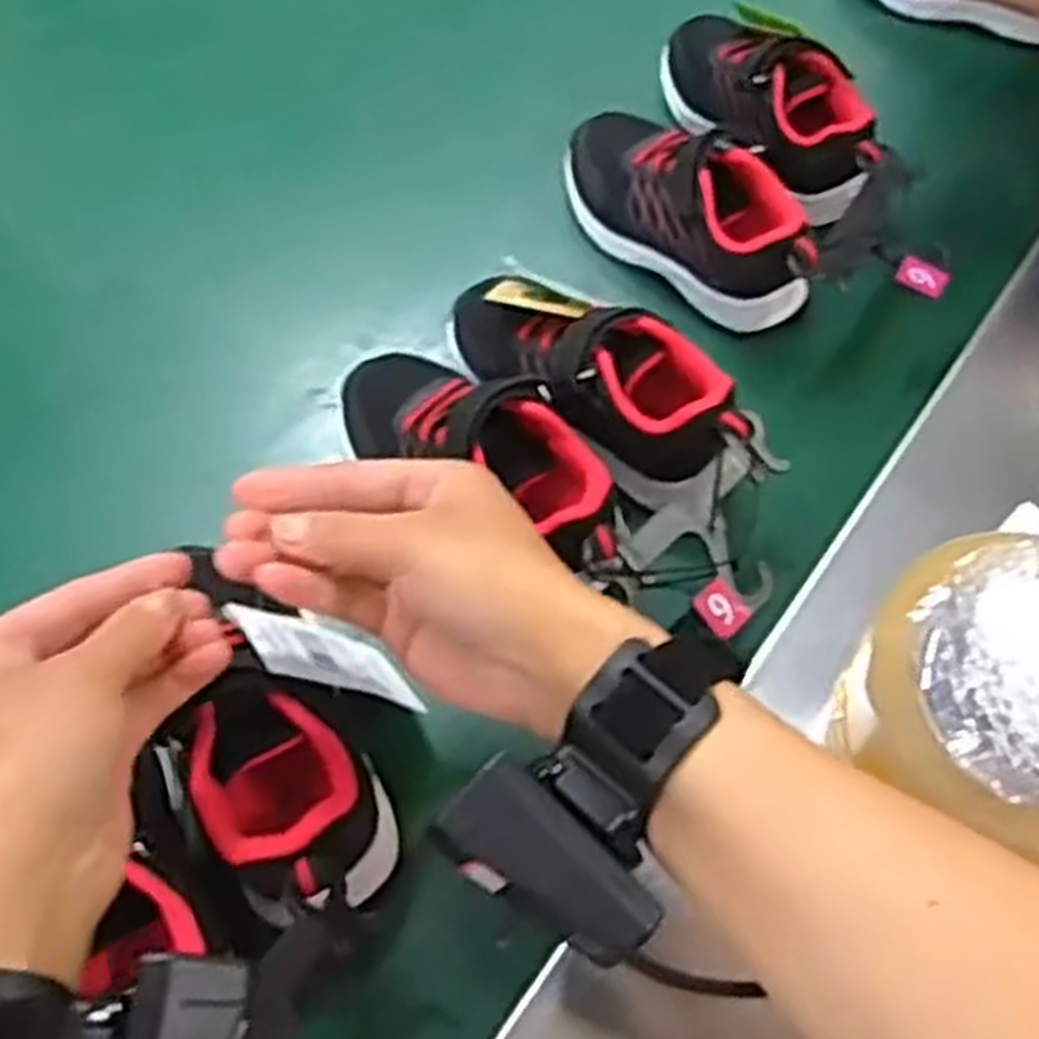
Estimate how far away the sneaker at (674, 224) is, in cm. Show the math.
Opposite edges: (571, 135), (809, 290)
Actual span across the line of sight ≈ 14.8 cm
Apparent span = √((809 − 571)² + (290 − 135)²) = 284 px
Focal length ≈ 1150 px
Distance = focal length × actual span ÷ apparent span = 1150 × 14.8 ÷ 284 = 59.9 cm
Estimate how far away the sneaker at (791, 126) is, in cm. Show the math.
Opposite edges: (674, 30), (868, 178)
Actual span across the line of sight ≈ 13.6 cm
Apparent span = √((868 − 674)² + (178 − 30)²) = 244 px
Distance = focal length × actual span ÷ apparent span = 1150 × 13.6 ÷ 244 = 64.1 cm
